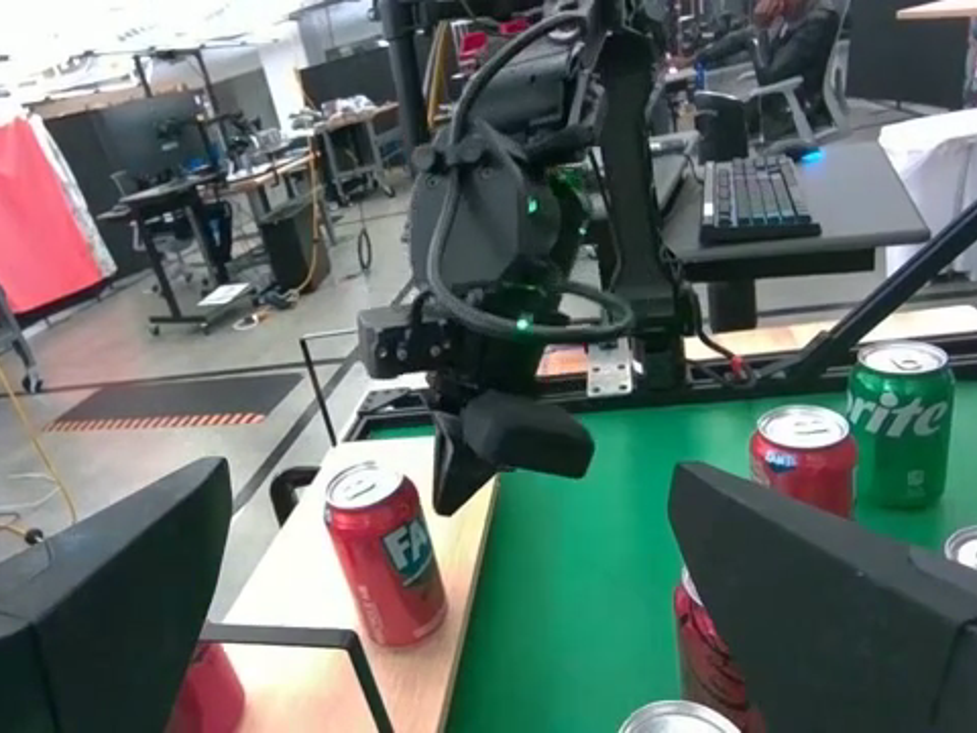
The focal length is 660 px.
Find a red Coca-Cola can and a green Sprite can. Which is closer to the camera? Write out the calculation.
Red Coca-Cola can: at (800, 446), depth ≈ 43.6 cm
Green Sprite can: at (900, 383), depth ≈ 48.1 cm
Comparison: 43.6 < 48.1
Answer: red Coca-Cola can
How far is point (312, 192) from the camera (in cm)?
492.7
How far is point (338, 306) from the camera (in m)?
4.196
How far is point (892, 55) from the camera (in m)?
4.082
